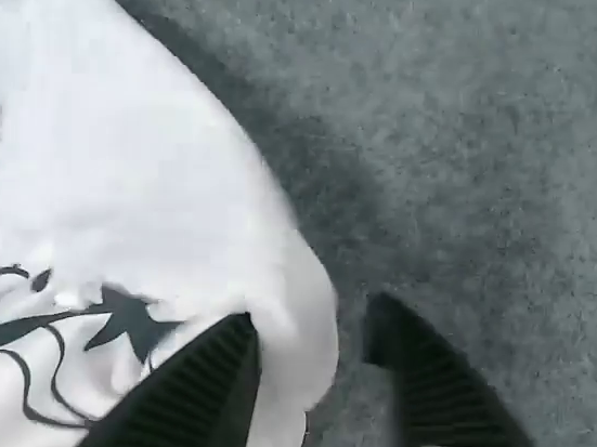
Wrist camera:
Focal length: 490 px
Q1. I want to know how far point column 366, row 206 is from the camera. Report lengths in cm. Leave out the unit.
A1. 24.7

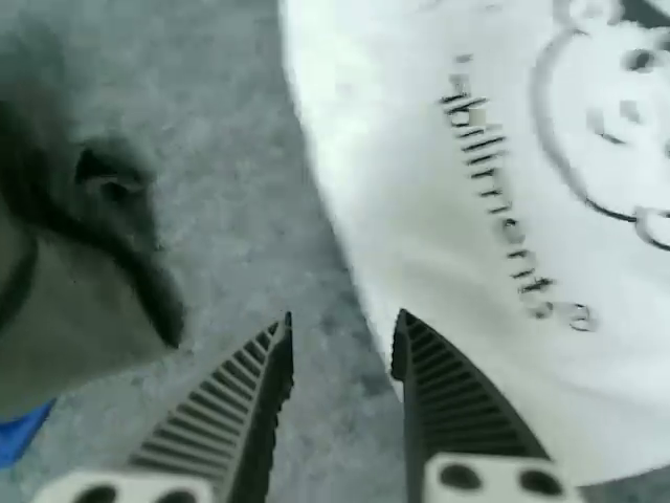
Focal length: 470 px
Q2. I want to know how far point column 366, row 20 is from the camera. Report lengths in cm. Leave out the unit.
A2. 20.0

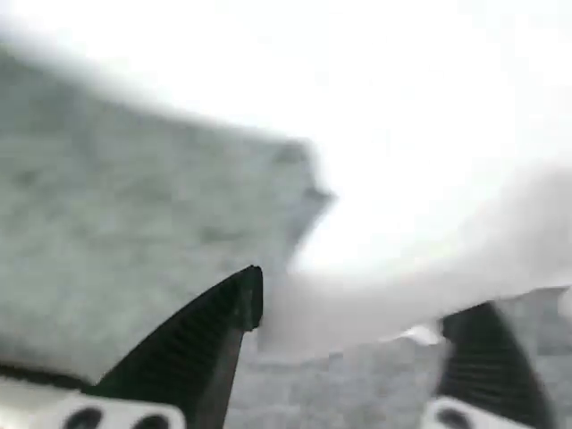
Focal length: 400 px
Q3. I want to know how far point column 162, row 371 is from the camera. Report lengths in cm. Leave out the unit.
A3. 8.6

